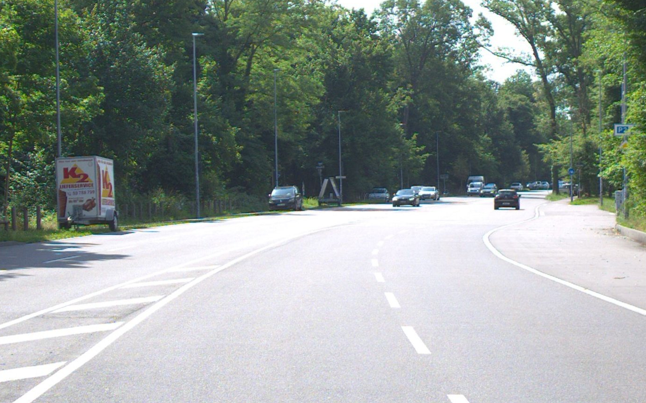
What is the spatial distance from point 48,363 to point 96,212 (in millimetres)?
38901

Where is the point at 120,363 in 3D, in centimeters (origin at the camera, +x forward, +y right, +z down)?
(1391, -176, 139)

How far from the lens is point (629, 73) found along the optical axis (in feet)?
212

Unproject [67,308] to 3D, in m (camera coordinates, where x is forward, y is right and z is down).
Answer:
(20.14, -3.21, 1.33)

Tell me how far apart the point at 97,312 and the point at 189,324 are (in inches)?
76.4

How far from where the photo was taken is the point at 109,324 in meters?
17.7

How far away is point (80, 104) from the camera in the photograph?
63.2 meters

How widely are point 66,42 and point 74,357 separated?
48.7m

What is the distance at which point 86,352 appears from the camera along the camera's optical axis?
14.8m

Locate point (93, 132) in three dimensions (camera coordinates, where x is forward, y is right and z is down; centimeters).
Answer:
(7605, -1086, -328)

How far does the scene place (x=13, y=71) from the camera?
176ft

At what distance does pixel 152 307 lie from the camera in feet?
66.2

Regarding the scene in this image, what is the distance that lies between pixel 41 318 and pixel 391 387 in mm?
7033

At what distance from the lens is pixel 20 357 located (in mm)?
14303

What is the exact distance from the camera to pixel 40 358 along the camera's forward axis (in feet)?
46.7

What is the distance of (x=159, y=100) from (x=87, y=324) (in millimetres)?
57763

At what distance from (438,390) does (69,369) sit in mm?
3287

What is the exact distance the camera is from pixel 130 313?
63.3 ft
